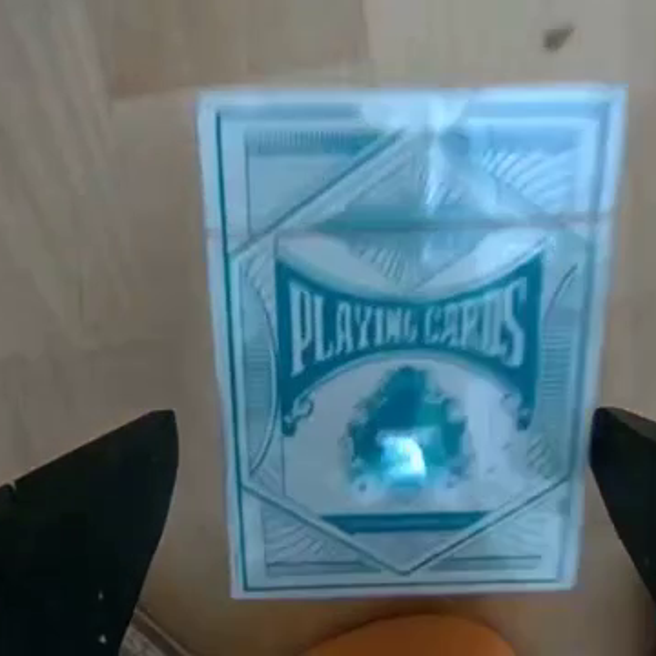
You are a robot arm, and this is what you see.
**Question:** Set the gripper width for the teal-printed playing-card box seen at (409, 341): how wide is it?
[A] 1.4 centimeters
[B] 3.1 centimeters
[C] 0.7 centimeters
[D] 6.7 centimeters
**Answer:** D

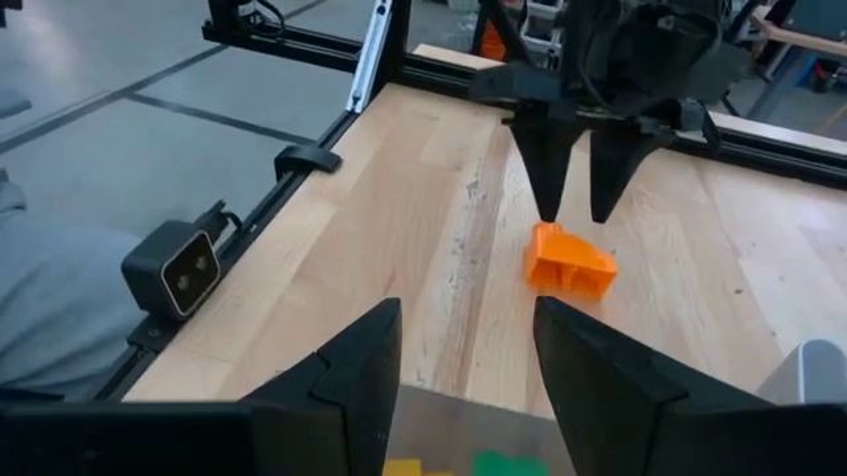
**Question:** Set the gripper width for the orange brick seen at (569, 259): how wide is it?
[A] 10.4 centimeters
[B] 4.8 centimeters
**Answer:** B

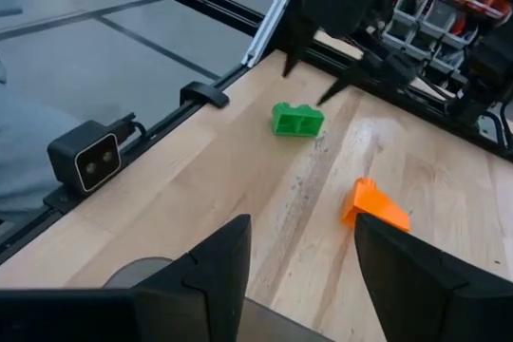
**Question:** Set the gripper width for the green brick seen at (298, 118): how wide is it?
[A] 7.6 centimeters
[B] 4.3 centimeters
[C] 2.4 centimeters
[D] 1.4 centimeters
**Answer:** B

